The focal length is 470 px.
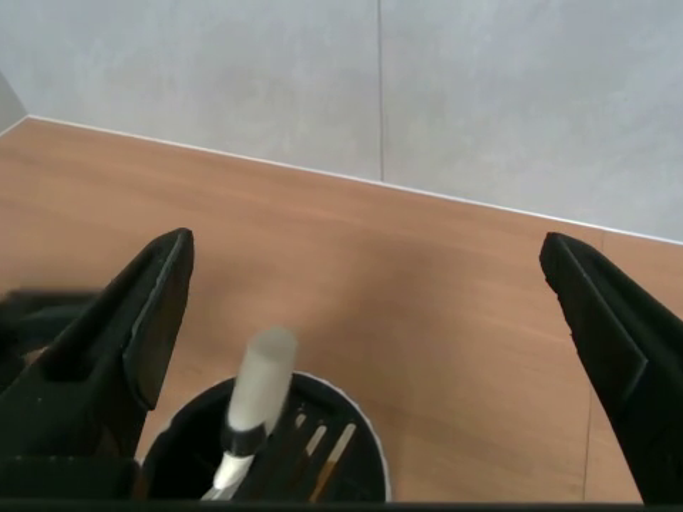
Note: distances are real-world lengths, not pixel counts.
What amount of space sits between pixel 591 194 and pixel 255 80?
488 mm

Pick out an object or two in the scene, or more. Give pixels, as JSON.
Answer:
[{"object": "holder", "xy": [360, 434]}, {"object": "utensil", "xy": [256, 381]}]

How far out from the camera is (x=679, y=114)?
490 millimetres

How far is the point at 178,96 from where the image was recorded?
0.761 meters

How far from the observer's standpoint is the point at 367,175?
0.726 m

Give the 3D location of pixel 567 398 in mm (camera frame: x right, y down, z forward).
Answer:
(238, 151, 491)

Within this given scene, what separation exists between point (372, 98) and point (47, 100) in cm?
69.9

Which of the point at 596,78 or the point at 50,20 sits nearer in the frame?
the point at 596,78

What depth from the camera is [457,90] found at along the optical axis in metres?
0.567

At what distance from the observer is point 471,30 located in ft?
1.669

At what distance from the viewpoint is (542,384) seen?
1.644ft

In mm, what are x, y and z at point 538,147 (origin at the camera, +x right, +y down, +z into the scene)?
(246, -136, 580)

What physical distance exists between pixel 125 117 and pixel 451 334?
0.713m

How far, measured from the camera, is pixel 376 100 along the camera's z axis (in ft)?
2.040

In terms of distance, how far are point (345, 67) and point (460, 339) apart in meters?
0.372

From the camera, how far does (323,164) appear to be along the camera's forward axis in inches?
29.31

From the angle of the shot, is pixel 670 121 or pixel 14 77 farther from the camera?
pixel 14 77
